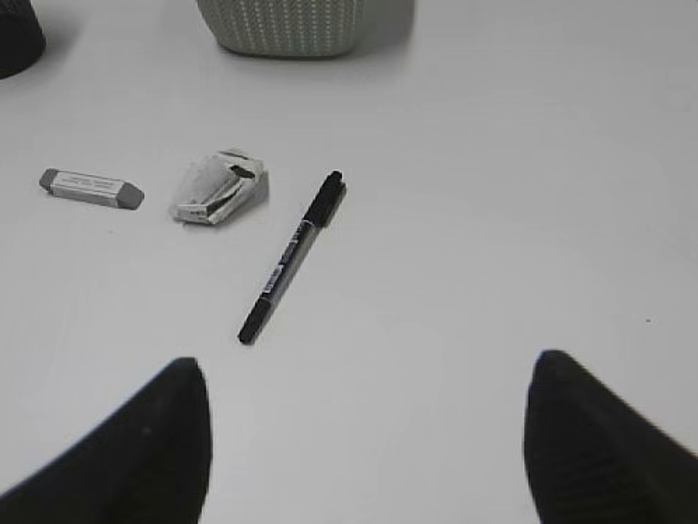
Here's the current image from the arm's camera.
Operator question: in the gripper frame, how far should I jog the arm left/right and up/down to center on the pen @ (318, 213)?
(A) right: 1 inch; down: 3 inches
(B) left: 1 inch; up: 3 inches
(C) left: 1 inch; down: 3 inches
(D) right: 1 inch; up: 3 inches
(C) left: 1 inch; down: 3 inches
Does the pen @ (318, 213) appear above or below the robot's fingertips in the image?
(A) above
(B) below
(A) above
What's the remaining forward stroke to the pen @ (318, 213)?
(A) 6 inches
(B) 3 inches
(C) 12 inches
(C) 12 inches
